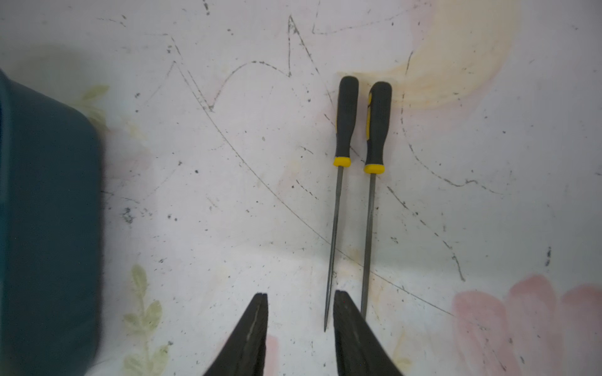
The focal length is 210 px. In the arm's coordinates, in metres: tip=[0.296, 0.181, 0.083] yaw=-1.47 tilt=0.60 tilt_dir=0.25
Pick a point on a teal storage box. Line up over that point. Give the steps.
Teal storage box: pixel (51, 264)
Spot straight below the gripper: (307, 266)
Offset right in the image ≈ -0.167 m
Offset up in the image ≈ 0.005 m
Image right, in the arm's axes = (cos(yaw), sin(yaw)) = (cos(-1.47), sin(-1.47)) = (0.101, -0.995)
Image up, in the arm's axes = (-sin(yaw), cos(yaw)) = (0.995, 0.101)
Move = offset right · image right + offset up · image up = -0.167 · (0.101, -0.995) + 0.005 · (0.995, 0.101) = (-0.012, 0.167) m
Target = tip + move = (0.296, 0.181) + (-0.012, 0.167) = (0.284, 0.348) m
Length of the move = √((-0.012)² + 0.167²) = 0.167 m
Lined up to begin with (within 0.02 m)? 0.167 ≥ 0.02, so no
